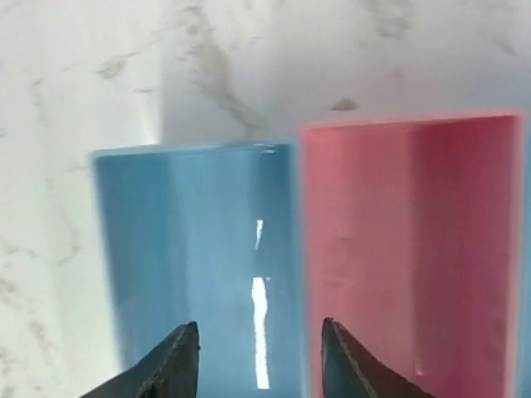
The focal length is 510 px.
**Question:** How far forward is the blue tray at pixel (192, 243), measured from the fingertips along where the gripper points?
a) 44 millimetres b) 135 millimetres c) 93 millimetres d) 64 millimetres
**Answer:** c)

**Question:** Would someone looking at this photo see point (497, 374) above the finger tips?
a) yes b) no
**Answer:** b)

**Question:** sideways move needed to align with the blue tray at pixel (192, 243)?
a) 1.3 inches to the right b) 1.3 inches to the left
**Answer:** b)

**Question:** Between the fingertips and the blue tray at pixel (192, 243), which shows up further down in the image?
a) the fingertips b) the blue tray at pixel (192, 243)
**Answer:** a)

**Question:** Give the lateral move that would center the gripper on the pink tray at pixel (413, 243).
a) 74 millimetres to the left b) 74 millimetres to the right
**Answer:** b)

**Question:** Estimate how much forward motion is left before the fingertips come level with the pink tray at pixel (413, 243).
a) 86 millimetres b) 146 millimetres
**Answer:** a)

